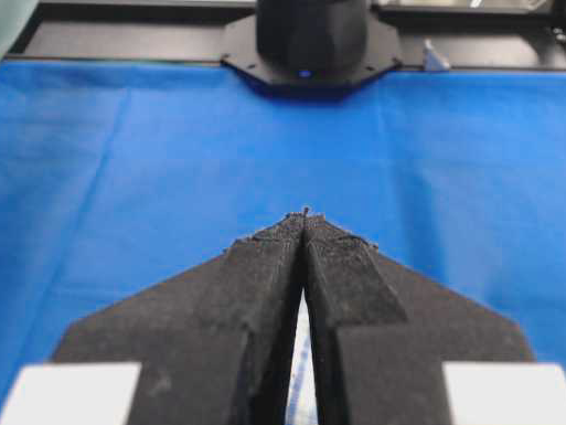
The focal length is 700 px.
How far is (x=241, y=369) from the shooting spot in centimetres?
9.1

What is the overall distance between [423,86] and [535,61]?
168mm

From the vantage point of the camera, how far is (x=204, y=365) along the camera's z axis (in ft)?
0.29

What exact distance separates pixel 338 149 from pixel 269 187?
9.5 cm

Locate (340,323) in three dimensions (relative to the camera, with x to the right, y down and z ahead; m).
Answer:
(0.008, 0.015, 0.095)

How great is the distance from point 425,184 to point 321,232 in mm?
524

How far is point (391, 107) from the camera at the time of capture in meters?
0.77

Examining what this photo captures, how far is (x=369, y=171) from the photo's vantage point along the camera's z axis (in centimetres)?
67.2

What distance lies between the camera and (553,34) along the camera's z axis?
0.93 meters

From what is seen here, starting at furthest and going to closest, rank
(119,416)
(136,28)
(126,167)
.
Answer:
(136,28) > (126,167) > (119,416)

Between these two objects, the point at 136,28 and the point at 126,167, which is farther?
the point at 136,28

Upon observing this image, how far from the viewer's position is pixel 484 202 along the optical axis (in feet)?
2.07

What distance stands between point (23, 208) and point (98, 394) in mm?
586

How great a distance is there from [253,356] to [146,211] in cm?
53.0

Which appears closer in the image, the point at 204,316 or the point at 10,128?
the point at 204,316

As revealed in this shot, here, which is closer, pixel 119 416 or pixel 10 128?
pixel 119 416

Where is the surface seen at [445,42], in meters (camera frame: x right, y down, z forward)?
(0.211, -0.221, 0.909)

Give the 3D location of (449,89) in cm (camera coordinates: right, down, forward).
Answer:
(19.2, -14.1, 80.5)

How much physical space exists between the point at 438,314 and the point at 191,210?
20.89 inches

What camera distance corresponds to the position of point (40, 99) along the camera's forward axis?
785mm

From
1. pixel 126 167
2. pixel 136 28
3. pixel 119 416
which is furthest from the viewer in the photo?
pixel 136 28

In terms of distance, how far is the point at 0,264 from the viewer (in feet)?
1.83

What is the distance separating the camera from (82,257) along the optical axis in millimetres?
563
